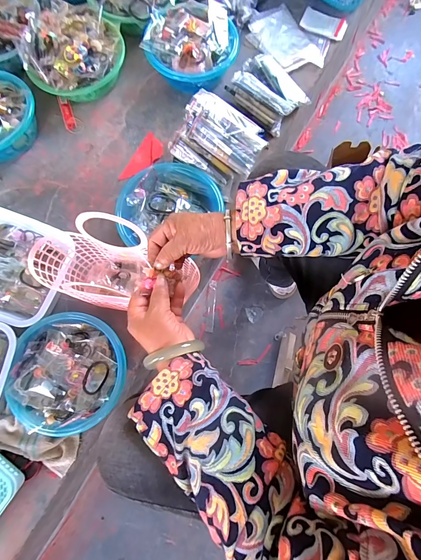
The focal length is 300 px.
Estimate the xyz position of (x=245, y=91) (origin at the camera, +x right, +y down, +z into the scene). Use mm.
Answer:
(90, -452, 762)

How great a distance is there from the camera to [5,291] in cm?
63.1

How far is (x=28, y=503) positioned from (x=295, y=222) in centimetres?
70.9

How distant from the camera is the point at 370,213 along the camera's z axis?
0.336 m

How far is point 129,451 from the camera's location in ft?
1.069

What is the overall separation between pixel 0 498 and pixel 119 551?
1.087 feet

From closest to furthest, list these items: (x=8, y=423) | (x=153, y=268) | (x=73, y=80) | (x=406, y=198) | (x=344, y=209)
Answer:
(x=406, y=198)
(x=344, y=209)
(x=153, y=268)
(x=8, y=423)
(x=73, y=80)

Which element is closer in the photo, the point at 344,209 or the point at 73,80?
the point at 344,209

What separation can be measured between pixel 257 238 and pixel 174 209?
1.145ft

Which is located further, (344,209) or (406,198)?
(344,209)

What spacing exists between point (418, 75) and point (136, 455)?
1.413m

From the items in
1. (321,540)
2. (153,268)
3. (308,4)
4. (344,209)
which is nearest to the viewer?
(321,540)

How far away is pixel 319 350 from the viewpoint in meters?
0.265

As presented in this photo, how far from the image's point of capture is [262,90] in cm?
75.2

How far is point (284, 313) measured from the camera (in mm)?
837

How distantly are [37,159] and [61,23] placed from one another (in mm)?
312

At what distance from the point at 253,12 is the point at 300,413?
41.34 inches

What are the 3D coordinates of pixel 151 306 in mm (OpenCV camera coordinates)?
(-68, 33, 364)

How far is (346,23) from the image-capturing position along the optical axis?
88.5 centimetres

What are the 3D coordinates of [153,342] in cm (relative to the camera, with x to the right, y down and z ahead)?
(-6.4, 7.5, 34.8)

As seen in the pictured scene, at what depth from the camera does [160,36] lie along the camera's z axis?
0.787m

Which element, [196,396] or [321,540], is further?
[196,396]

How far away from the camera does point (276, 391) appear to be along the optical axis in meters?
0.448
